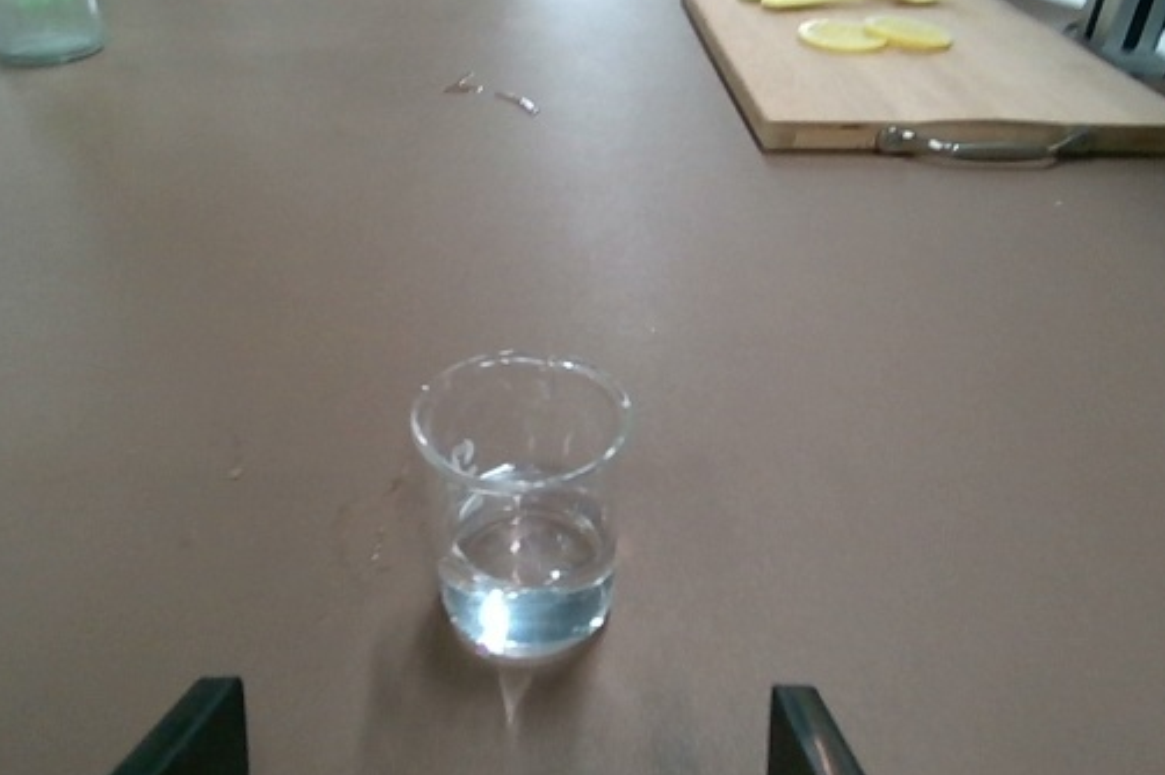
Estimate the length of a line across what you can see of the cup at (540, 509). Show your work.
Actual span ≈ 5.3 cm
Endpoints: (430, 499), (613, 517)
Span in the image = √((613 − 430)² + (517 − 499)²) = 184 px
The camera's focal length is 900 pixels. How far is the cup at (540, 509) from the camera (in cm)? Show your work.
Depth = focal length × actual span ÷ span in the image = 900 × 5.3 ÷ 184 = 25.9 cm
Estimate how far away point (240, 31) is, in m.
0.648
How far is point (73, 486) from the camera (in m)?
0.263
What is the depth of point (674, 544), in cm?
24.8
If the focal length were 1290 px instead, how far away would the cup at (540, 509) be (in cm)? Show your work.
Depth = focal length × actual span ÷ span in the image = 1290 × 5.3 ÷ 184 = 37.2 cm
